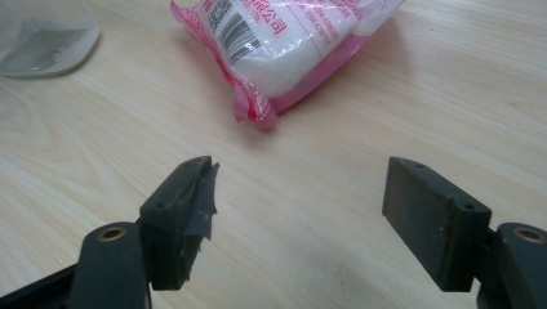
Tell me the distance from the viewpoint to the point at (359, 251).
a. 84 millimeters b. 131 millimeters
b
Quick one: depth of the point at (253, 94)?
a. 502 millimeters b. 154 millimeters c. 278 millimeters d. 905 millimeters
b
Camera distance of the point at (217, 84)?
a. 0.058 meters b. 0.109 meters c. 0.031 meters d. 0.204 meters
d
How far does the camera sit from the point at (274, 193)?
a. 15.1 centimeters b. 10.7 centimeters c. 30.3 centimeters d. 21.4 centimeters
a
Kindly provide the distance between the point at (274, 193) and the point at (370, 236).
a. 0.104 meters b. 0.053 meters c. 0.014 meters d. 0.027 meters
b
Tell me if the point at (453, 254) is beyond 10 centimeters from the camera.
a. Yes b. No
b
